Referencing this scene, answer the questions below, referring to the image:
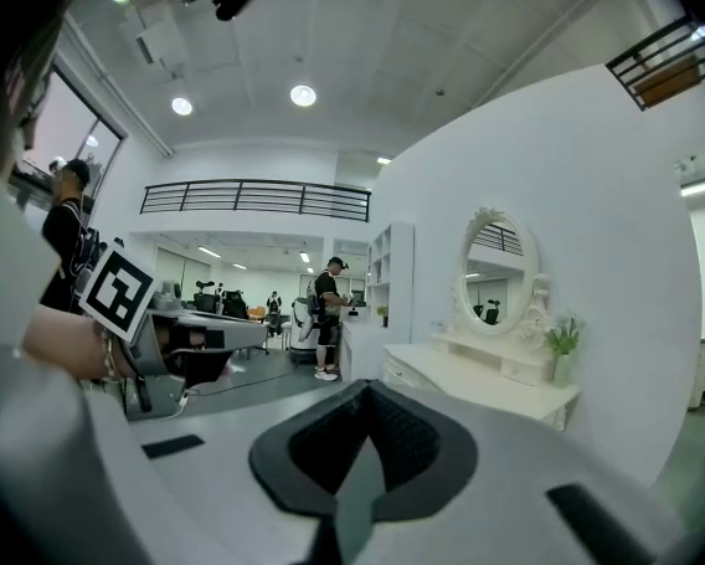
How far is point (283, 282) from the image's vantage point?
576.6 centimetres

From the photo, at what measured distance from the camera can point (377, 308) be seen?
6.719 feet

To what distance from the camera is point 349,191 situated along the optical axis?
425.4 centimetres

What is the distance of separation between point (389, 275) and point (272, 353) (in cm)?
272.1

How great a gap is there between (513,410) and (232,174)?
586.5 centimetres

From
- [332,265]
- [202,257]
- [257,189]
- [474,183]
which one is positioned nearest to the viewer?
[474,183]

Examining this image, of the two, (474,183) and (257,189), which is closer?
(474,183)

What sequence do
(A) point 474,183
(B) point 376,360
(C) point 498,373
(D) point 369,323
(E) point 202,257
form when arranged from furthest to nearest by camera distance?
(E) point 202,257 > (D) point 369,323 > (B) point 376,360 > (A) point 474,183 > (C) point 498,373

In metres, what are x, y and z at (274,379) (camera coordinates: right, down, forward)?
(-0.991, 1.204, 2.111)

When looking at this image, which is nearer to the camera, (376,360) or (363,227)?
(376,360)

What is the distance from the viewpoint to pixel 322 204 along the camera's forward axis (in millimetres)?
4106

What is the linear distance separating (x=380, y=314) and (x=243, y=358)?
2504mm

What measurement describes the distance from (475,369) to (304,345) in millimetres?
2513

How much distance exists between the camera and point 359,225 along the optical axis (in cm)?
415.4

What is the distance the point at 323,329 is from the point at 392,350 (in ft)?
5.61

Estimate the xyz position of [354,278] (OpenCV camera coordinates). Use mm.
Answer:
(55, -117, 5723)

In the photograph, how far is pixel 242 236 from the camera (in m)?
4.02

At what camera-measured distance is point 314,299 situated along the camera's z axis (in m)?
2.70

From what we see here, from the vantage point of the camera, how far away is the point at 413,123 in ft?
12.93

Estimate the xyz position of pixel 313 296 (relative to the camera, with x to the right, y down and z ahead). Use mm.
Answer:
(-575, 198, 2714)

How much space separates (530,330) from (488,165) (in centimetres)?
97.5

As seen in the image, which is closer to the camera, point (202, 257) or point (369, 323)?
point (369, 323)

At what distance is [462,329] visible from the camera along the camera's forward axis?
1.01 m
